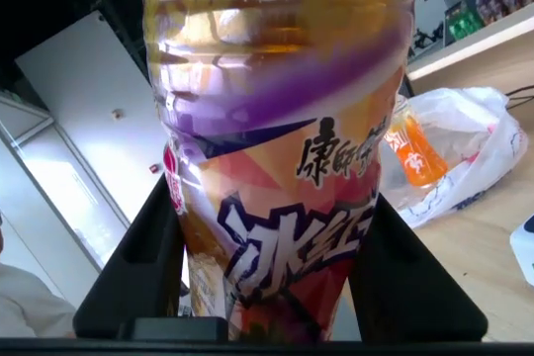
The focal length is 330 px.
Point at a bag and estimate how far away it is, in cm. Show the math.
Location: (477, 136)
Endpoints: (411, 106), (484, 192)
Span in pixels = √((484 − 411)² + (192 − 106)²) = 113 px
True span ≈ 19.0 cm
Depth = focal length × true span ÷ span in pixels = 330 × 19.0 ÷ 113 = 55.5 cm
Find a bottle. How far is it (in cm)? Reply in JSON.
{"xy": [423, 164], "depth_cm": 59.1}
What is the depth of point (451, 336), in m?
0.064
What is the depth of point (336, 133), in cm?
6.6
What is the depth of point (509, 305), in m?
0.303
